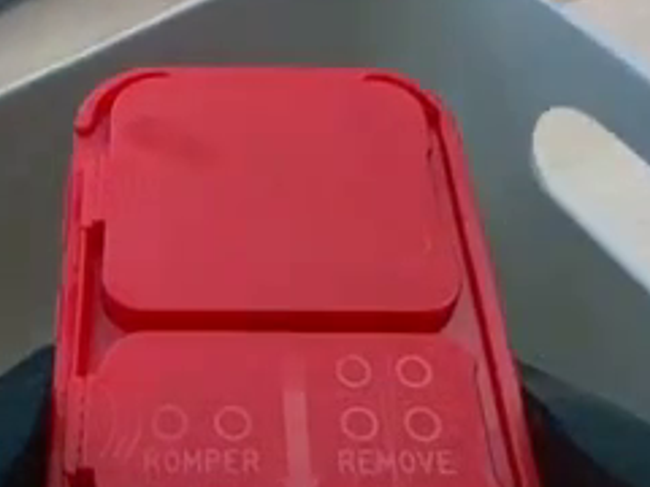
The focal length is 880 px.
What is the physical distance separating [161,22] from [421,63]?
5.4 cm

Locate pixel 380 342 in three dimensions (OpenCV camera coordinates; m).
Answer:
(0.005, 0.010, 0.088)

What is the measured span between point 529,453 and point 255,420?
0.088ft

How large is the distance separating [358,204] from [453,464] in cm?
2.9

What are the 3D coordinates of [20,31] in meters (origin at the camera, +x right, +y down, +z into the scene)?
(-0.091, -0.064, 0.252)

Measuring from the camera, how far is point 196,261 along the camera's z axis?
0.09 m

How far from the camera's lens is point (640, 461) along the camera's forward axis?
0.08m

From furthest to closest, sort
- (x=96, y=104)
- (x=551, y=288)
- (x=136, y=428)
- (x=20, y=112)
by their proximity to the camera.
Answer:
(x=551, y=288) → (x=20, y=112) → (x=96, y=104) → (x=136, y=428)

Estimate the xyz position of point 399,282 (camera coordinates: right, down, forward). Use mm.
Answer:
(7, 4, 91)

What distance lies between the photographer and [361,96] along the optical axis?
107 millimetres

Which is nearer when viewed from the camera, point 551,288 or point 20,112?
point 20,112

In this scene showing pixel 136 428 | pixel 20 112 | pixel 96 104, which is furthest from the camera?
pixel 20 112

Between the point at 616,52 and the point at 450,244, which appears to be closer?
the point at 450,244

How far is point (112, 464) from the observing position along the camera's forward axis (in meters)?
0.08

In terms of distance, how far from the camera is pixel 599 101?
0.520 feet

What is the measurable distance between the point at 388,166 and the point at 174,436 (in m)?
0.04

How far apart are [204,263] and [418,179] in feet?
0.09

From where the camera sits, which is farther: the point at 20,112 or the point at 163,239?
the point at 20,112

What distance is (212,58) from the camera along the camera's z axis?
15.5 centimetres

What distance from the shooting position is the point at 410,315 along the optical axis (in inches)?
3.53

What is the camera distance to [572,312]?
0.632 feet

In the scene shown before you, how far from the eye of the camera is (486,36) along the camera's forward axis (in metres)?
0.17
